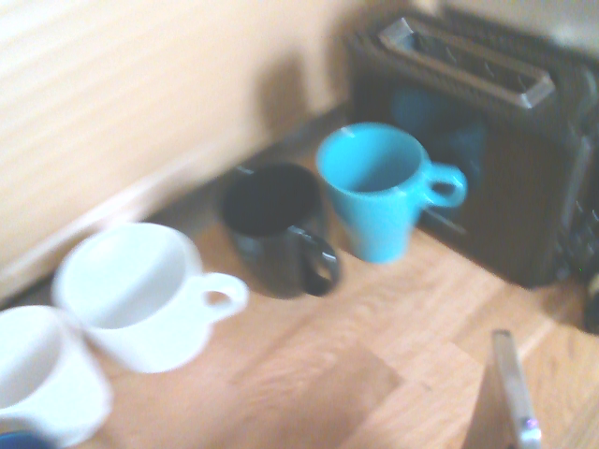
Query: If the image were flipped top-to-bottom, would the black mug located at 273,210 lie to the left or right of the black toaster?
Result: left
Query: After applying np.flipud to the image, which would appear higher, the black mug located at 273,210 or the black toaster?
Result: the black mug
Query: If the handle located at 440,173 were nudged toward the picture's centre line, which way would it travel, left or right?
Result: left
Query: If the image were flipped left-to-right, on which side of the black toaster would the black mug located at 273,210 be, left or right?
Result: right
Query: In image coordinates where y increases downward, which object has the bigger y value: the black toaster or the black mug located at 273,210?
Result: the black mug
